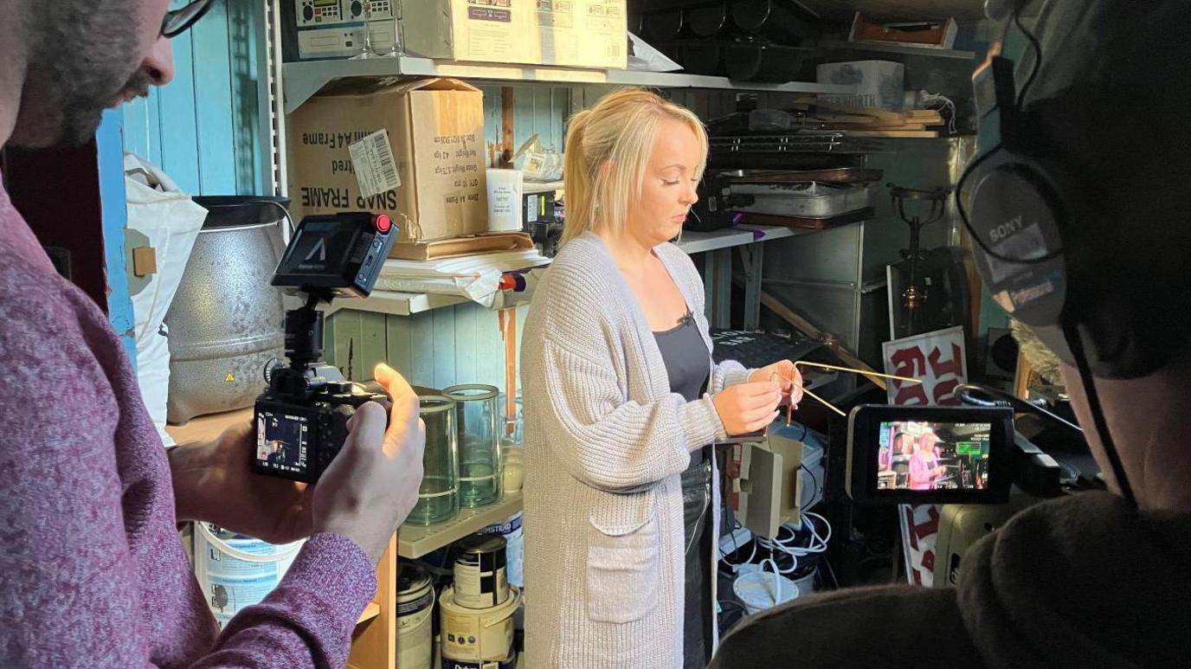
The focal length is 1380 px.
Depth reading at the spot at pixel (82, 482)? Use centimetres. 75.1
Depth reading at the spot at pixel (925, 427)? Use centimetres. 89.2
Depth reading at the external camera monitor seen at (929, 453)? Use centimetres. 87.2
